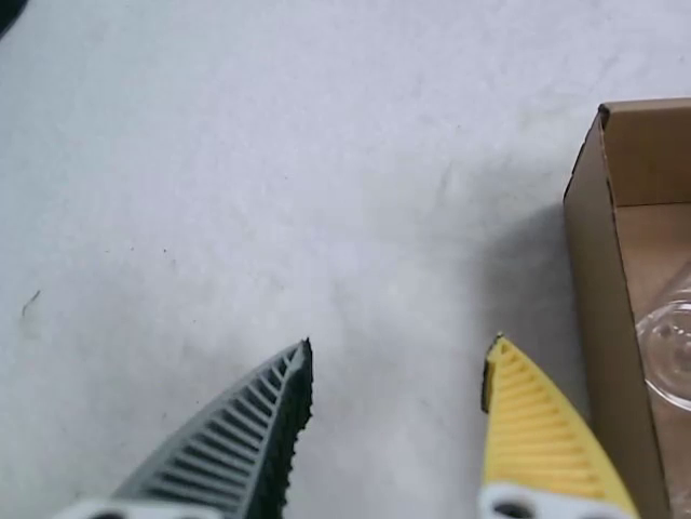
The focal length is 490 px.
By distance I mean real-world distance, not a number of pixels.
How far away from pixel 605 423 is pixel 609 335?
0.092ft

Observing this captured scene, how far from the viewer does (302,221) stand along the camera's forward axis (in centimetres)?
21.5

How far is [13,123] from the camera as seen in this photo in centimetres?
27.3

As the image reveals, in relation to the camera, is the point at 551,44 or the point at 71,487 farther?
the point at 551,44

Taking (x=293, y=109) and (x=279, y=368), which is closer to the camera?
(x=279, y=368)

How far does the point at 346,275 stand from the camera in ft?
0.656

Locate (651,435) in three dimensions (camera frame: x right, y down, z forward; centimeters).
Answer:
(7.2, 4.1, 11.5)

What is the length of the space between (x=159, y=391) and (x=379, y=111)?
0.160 meters

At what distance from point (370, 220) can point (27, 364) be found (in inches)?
6.09

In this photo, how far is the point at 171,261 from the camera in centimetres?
21.5

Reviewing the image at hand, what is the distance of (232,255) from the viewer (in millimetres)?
212

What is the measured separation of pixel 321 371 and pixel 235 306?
0.046 metres

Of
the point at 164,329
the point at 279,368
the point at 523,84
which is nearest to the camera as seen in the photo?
the point at 279,368

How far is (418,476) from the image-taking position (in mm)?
163

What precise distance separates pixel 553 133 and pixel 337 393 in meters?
0.147

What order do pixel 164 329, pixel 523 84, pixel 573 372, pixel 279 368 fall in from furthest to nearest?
pixel 523 84 → pixel 164 329 → pixel 573 372 → pixel 279 368

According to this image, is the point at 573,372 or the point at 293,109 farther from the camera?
the point at 293,109

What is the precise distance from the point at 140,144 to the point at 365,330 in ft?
0.510

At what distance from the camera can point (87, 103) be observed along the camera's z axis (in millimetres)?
272

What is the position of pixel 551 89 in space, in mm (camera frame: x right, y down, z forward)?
(96, -80, 230)

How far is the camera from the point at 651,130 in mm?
158

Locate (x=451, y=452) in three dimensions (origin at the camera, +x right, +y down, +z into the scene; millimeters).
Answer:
(35, 64, 164)

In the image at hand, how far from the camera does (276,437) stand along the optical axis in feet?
0.303
